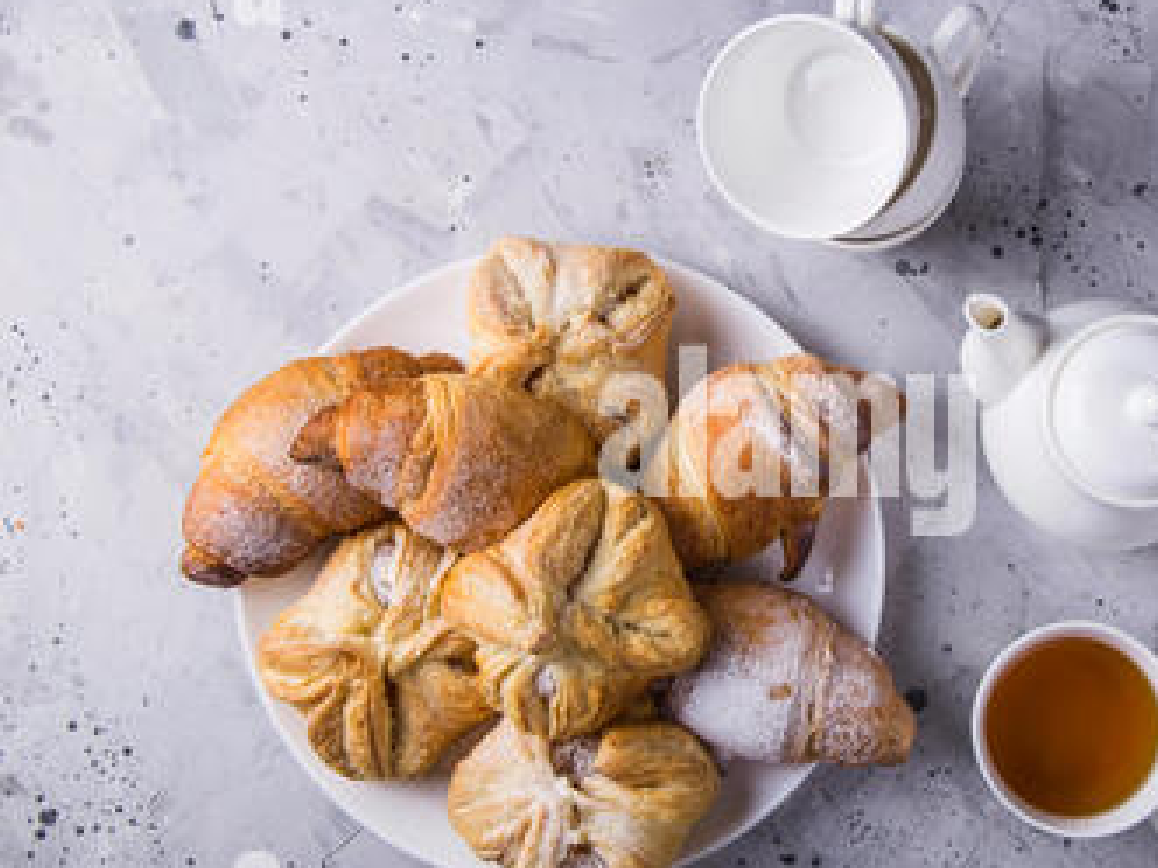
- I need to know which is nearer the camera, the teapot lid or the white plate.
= teapot lid
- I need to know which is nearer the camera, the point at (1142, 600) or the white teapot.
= white teapot
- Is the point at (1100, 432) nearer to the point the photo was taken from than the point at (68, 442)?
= Yes
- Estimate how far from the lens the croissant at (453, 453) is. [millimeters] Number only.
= 731
